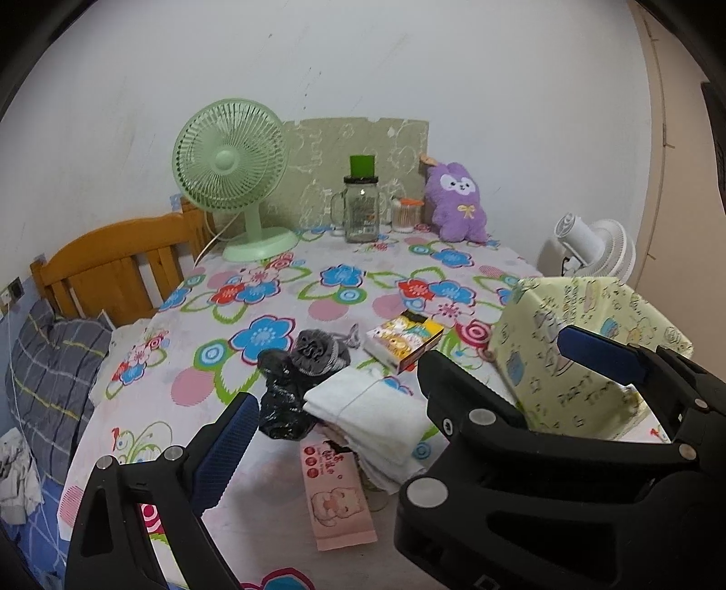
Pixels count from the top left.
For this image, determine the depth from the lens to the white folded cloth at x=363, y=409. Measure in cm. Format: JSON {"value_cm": 19.6}
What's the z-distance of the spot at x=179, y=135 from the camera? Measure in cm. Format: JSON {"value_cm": 32.7}
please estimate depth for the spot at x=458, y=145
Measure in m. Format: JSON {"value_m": 0.601}
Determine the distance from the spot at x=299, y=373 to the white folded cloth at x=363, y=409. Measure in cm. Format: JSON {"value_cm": 7.3}
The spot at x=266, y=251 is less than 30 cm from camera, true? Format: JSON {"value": false}
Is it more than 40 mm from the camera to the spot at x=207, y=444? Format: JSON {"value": true}
